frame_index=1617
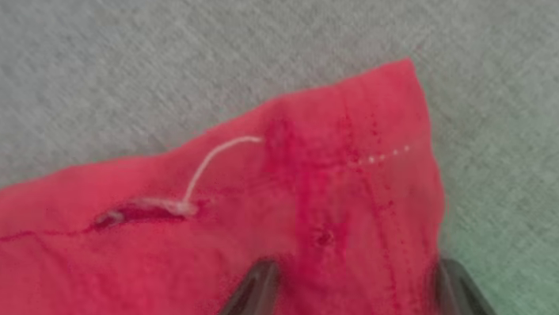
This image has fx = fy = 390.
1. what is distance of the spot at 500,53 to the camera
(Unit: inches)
approximately 4.0 inches
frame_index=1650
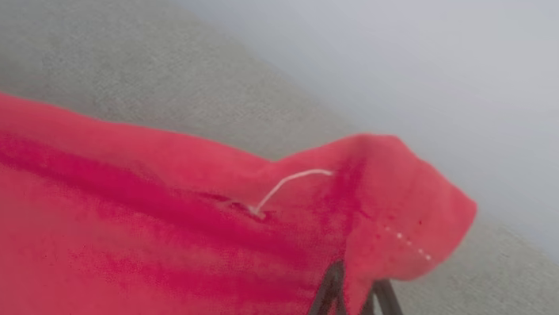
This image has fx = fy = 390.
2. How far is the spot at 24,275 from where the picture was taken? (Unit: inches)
approximately 9.1 inches
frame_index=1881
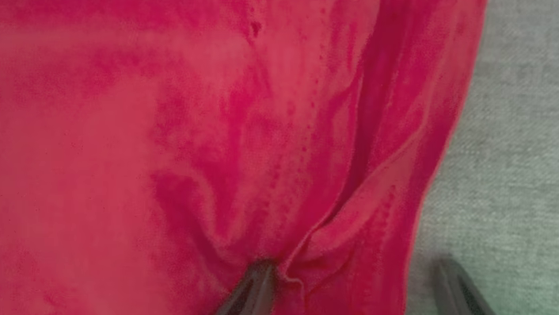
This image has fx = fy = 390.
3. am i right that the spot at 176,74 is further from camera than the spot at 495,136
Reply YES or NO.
YES
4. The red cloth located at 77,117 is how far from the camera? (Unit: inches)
approximately 4.7 inches
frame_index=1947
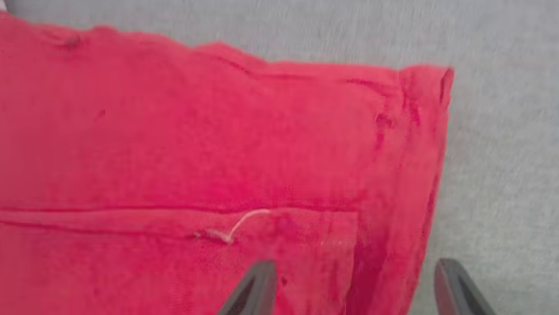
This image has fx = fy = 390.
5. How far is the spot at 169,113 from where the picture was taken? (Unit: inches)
approximately 8.3 inches
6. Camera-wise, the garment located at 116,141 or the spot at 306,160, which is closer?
the spot at 306,160
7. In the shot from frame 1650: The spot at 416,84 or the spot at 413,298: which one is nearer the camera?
the spot at 413,298
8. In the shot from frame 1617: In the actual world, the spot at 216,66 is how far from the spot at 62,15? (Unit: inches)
approximately 2.0 inches
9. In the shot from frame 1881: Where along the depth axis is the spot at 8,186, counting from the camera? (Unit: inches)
approximately 4.9 inches
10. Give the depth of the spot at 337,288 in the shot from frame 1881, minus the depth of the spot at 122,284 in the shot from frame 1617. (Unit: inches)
-0.8 inches
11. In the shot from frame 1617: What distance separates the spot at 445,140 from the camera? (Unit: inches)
approximately 4.1 inches
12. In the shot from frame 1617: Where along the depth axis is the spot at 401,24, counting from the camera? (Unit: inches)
approximately 4.3 inches
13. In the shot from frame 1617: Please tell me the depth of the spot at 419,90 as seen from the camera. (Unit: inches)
approximately 4.1 inches
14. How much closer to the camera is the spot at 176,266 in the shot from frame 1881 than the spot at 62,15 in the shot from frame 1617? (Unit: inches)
1.0 inches
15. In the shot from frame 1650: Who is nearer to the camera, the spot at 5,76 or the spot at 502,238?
the spot at 502,238
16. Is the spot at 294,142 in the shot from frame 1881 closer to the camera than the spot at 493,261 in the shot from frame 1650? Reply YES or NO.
YES
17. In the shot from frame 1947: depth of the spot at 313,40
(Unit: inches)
approximately 9.0 inches
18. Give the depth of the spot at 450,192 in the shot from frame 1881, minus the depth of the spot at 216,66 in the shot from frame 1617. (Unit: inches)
-1.1 inches
